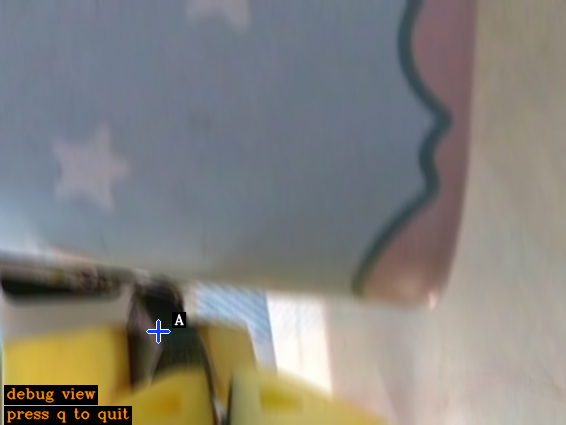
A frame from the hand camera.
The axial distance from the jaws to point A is 2.1 cm.
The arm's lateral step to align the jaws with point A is 1.0 cm left.
